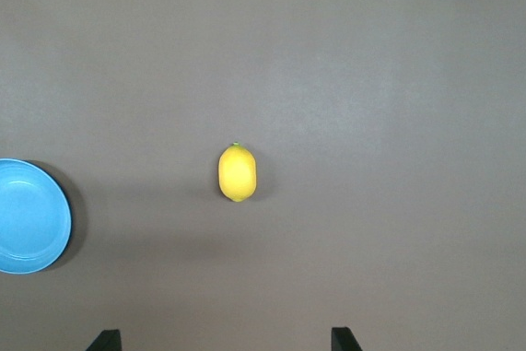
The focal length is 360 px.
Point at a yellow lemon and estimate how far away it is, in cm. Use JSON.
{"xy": [237, 167], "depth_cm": 54.3}
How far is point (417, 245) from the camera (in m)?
0.61
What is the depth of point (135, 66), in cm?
57.4
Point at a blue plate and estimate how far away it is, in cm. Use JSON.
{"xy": [12, 213], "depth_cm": 60.9}
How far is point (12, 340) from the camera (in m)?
0.67
